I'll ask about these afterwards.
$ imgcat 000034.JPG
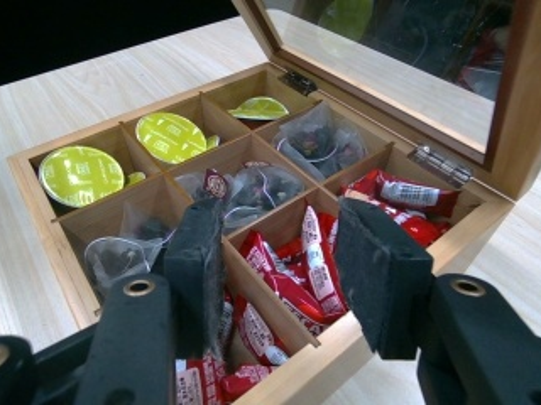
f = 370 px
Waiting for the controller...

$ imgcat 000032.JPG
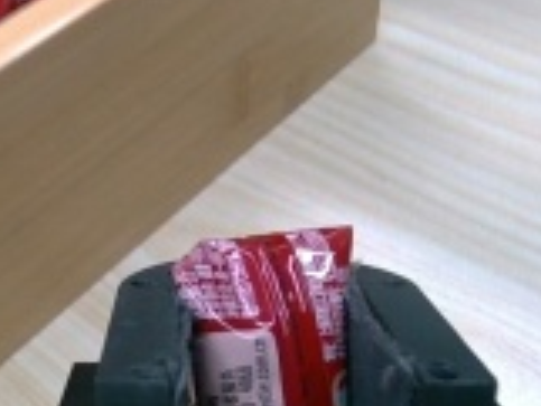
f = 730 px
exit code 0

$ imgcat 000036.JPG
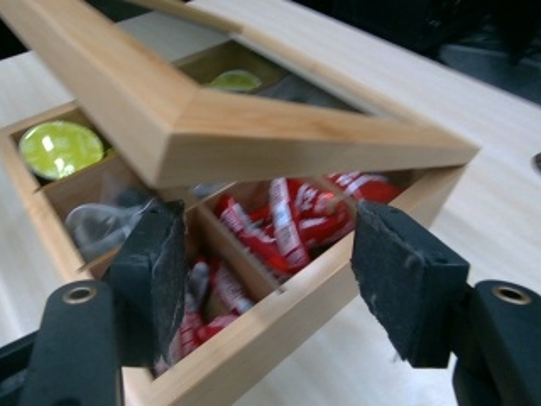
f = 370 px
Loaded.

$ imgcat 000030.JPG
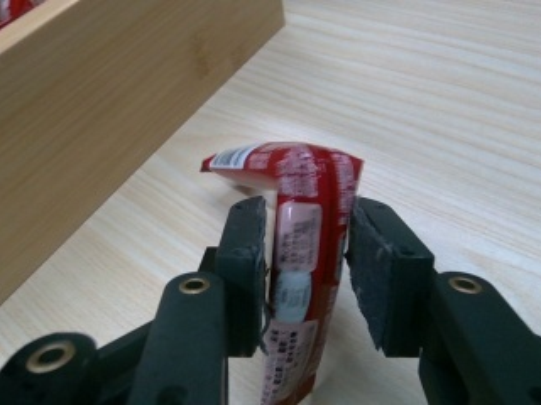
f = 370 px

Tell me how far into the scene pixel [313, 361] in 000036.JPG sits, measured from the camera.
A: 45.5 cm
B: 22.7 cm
B

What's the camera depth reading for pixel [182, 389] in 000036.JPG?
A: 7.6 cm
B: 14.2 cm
B

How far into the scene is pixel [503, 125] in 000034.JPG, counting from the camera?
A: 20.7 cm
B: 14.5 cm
A

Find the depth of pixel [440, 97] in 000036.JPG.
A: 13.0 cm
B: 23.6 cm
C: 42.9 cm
C

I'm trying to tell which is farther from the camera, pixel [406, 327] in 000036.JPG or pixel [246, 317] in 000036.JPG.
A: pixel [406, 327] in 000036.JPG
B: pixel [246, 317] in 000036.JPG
B

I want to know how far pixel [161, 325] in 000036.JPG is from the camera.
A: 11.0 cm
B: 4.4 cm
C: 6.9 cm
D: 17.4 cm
C

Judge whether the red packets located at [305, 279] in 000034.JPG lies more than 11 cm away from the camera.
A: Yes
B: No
A

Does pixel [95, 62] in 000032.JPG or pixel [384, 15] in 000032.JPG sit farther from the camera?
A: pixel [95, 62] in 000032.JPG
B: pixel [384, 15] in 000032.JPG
B

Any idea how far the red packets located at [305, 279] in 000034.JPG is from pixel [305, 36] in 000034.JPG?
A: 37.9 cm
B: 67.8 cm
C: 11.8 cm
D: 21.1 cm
D

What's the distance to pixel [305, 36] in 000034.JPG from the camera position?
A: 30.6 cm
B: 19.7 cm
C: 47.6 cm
A

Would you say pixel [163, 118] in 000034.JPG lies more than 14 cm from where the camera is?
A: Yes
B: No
A

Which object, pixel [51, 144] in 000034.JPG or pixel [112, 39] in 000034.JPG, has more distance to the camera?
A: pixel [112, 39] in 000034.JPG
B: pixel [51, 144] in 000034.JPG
A

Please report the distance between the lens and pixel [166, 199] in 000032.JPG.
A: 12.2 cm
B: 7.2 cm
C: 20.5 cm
C

